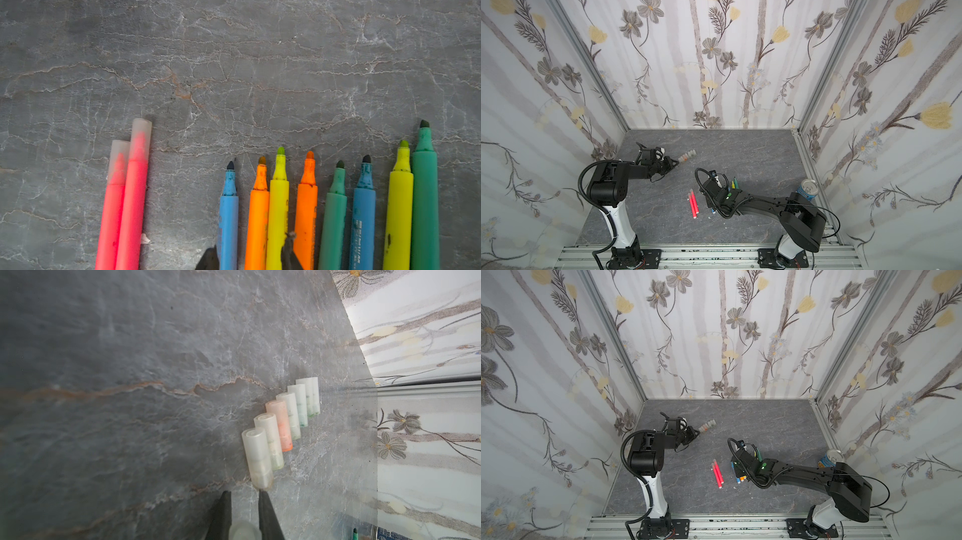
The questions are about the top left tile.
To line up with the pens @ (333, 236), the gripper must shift right.
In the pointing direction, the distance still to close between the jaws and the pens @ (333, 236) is 0.043 metres.
